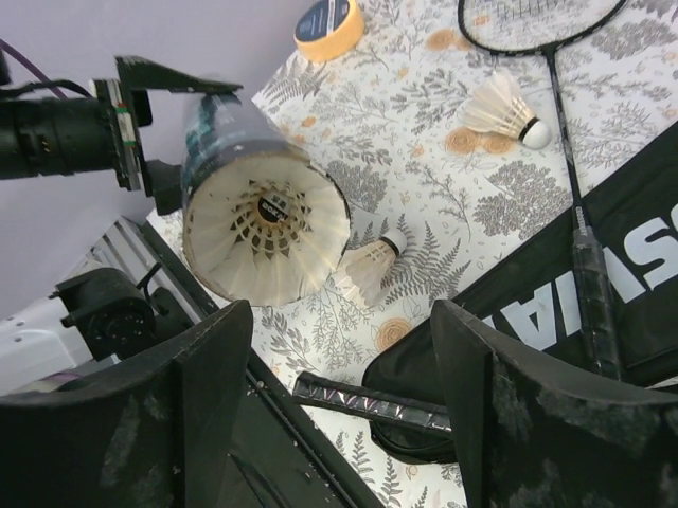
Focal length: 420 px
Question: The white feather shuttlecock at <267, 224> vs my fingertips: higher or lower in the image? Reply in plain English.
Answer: The white feather shuttlecock at <267, 224> is higher in the image.

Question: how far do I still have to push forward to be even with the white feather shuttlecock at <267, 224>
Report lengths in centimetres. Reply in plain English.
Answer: The forward offset of the white feather shuttlecock at <267, 224> from the gripper's fingertips along the gripper's pointing direction is 4.2 centimetres.

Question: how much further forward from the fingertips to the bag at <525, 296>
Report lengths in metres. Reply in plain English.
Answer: For the fingertips to be even with the bag at <525, 296>, the arm must advance 0.126 metres.

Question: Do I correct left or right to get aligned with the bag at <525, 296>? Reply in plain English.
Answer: To bring the tool in line with the bag at <525, 296>, nudge it right.

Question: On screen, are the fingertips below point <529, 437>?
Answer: No.

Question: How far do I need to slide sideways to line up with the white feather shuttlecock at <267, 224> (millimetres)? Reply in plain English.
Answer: Lining my fingers up with the white feather shuttlecock at <267, 224> takes a sideways move of 30 millimetres left.

